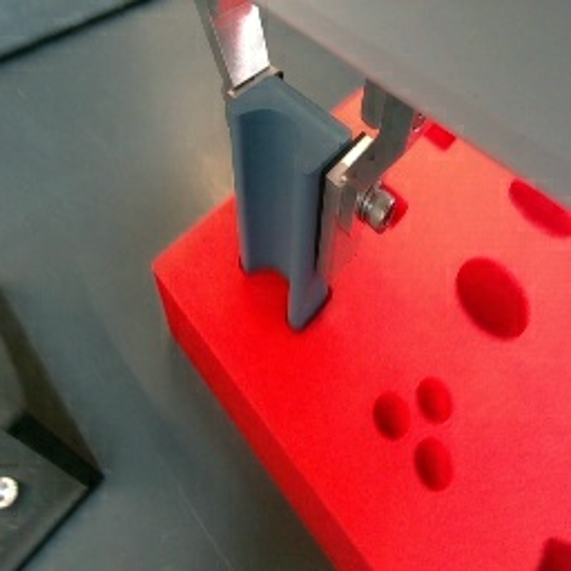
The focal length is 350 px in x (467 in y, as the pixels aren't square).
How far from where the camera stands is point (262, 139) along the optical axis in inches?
4.91

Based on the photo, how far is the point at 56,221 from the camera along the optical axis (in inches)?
9.12

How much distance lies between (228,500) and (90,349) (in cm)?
10.1

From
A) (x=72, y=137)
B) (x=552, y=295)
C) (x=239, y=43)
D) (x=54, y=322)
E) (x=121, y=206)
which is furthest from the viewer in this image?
(x=72, y=137)

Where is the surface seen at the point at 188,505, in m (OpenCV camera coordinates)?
(-0.044, 0.079, 0.166)

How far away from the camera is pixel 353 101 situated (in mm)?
229

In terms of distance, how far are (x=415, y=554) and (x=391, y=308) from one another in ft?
0.247

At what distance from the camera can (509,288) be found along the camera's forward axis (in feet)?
0.586

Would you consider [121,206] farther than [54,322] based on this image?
Yes

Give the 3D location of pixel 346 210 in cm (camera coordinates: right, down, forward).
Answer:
(2.2, -1.8, 11.1)

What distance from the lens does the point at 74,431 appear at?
16.6 centimetres

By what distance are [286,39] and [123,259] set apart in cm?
24.2

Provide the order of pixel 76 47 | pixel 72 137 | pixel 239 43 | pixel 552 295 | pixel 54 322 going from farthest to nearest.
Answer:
pixel 76 47
pixel 72 137
pixel 54 322
pixel 552 295
pixel 239 43

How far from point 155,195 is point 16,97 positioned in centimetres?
14.6

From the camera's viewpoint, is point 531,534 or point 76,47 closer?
point 531,534

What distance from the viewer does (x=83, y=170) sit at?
253mm

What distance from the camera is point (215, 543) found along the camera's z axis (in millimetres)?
161

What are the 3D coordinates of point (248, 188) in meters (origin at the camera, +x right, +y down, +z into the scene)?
(-0.012, -0.028, 0.135)

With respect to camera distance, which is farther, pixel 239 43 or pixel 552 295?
pixel 552 295

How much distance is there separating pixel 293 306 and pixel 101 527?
118 millimetres

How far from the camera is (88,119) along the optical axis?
0.910 ft

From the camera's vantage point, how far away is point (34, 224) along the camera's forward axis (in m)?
0.230

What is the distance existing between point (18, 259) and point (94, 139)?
0.300 feet
